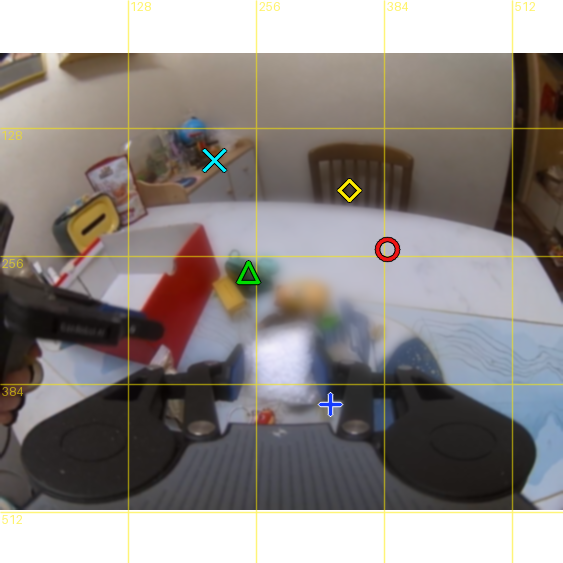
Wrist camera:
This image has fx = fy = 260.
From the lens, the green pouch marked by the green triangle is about 398 mm away.
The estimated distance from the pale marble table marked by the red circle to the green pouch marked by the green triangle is 264 mm.
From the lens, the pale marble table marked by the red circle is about 464 mm away.
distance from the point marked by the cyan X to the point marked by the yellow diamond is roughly 622 mm
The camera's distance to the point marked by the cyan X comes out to 1000 mm.
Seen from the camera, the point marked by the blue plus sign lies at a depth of 276 mm.
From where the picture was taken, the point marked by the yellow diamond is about 1128 mm away.
